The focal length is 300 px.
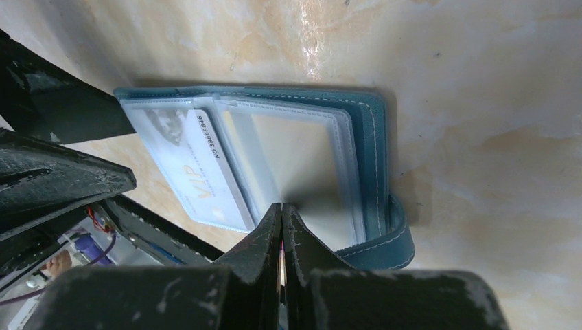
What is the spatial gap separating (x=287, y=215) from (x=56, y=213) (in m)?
0.12

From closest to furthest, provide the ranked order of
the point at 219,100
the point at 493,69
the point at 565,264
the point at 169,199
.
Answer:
the point at 493,69 < the point at 565,264 < the point at 219,100 < the point at 169,199

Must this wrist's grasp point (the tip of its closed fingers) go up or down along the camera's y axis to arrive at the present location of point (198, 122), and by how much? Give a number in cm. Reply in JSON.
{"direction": "up", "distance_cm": 4.2}

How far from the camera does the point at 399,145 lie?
101mm

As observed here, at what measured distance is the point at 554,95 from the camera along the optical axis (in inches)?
2.71

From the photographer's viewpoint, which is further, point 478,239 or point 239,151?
point 239,151

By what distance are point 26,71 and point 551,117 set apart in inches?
8.91

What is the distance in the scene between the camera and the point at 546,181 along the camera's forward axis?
0.267 feet

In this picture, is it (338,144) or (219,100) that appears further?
(219,100)

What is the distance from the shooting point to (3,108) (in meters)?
0.17

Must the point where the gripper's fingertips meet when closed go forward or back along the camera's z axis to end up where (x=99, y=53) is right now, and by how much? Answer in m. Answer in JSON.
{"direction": "forward", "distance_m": 0.028}

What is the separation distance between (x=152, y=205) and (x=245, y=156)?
21.6 centimetres

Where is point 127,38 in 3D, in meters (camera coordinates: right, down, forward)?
(-0.084, -0.066, 0.151)

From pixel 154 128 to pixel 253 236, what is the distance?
0.10 m

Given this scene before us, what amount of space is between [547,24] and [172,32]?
0.423ft

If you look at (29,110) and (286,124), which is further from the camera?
(29,110)

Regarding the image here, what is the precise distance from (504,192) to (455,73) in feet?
0.14

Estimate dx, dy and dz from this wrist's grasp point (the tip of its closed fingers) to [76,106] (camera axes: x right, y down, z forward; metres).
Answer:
(-0.124, -0.056, 0.026)

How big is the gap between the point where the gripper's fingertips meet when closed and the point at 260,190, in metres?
0.02

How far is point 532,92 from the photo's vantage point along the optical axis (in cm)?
7.1

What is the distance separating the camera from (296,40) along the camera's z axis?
98mm

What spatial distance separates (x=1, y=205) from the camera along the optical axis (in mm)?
138

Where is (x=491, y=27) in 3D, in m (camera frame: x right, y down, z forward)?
(0.046, -0.032, 0.068)

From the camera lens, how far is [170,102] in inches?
5.62

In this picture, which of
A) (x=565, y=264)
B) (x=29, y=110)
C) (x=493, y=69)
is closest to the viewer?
(x=493, y=69)

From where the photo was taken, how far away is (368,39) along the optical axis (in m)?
0.09

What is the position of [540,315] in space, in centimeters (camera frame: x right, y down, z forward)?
(9.5, 5.6, 11.2)
